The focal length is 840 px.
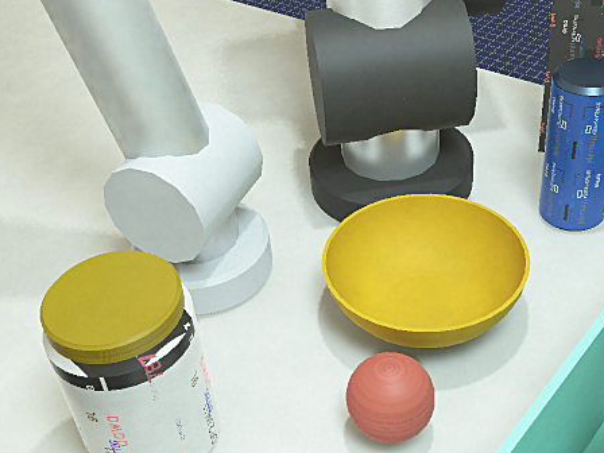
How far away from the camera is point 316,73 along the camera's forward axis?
2.164 feet

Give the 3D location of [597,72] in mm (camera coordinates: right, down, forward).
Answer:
(217, -113, 615)

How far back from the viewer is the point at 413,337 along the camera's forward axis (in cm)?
55.5

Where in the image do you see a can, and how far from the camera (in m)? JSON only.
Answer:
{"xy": [581, 142], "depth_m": 0.625}

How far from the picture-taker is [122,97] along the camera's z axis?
563 millimetres

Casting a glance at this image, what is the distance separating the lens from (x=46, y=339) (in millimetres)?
487

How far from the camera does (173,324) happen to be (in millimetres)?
476

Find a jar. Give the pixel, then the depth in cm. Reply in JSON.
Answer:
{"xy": [131, 366], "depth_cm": 46.5}

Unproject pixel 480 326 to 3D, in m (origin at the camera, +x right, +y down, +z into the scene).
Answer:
(0.118, 0.066, 0.555)

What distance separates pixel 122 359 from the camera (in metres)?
0.462

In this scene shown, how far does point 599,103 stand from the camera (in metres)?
0.602

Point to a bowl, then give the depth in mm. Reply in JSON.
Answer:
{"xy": [425, 268], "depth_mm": 659}

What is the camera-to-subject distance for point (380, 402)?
0.509 m
